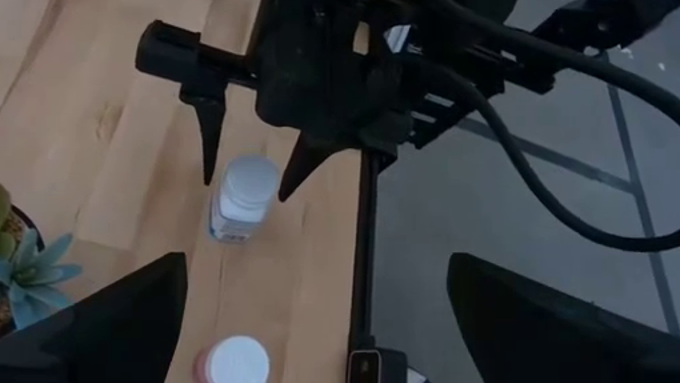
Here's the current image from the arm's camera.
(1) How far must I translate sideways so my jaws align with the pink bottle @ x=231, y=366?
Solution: Left 44 millimetres.
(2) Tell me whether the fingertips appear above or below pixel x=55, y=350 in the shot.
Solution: Above.
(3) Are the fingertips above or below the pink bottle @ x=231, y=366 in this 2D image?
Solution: Above.
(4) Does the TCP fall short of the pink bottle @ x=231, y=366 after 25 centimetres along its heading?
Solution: Nope.
